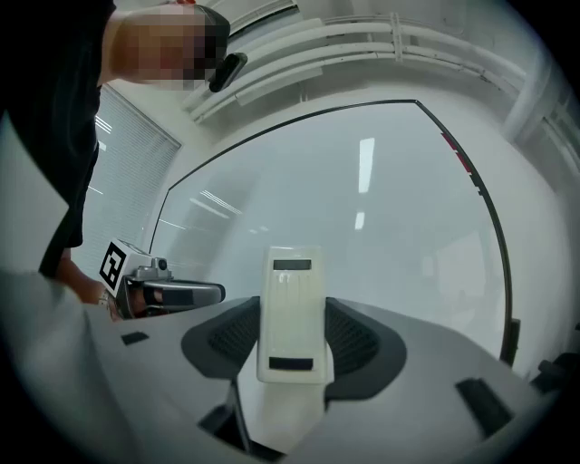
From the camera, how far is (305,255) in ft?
0.36

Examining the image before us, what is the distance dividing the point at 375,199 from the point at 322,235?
0.11 m

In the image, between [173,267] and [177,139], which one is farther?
[177,139]

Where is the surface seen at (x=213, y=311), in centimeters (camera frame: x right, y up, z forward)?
(-4.2, -4.4, 6.2)

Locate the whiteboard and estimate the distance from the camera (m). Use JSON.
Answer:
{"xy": [362, 199], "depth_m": 0.211}

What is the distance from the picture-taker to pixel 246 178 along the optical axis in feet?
1.15

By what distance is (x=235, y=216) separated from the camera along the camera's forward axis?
1.042 ft

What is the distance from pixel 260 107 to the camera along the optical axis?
1.25 m

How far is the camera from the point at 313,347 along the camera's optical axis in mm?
84

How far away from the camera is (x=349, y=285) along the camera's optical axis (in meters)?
0.18

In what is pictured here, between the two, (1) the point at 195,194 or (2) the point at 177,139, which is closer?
(1) the point at 195,194

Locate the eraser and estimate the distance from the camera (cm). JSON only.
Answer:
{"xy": [291, 313], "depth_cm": 9.4}

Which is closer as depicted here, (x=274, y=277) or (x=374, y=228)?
(x=274, y=277)

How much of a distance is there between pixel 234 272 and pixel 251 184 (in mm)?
215

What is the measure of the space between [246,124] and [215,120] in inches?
22.73

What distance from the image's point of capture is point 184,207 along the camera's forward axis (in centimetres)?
47.1

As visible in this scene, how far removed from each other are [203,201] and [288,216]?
336mm

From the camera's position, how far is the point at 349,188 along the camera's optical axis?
226 mm

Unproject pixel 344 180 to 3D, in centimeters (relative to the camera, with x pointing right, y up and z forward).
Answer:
(9.9, 9.2, 23.4)
